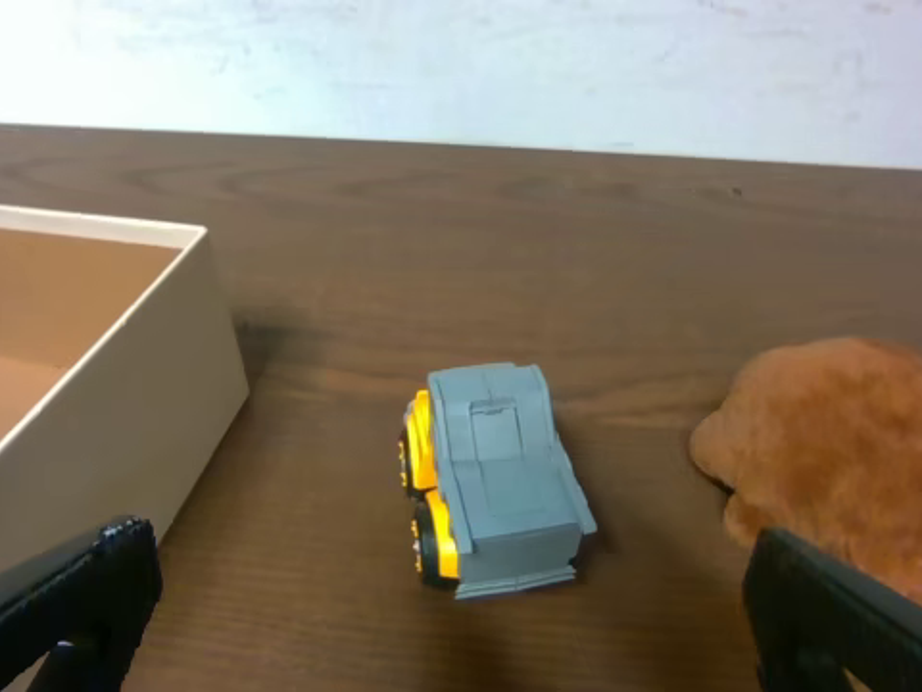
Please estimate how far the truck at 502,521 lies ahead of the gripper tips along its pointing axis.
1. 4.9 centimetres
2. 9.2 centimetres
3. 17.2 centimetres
2.
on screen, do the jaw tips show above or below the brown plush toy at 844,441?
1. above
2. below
2.
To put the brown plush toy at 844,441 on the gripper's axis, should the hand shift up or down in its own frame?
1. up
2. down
2.
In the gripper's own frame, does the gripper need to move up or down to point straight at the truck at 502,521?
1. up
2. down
2.
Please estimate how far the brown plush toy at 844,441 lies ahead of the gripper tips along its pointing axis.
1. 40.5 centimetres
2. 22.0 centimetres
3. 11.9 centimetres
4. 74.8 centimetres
3.
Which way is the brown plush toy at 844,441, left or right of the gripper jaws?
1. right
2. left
1.
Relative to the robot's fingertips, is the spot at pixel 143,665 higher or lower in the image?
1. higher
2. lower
2.
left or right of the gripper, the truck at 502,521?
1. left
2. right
2.
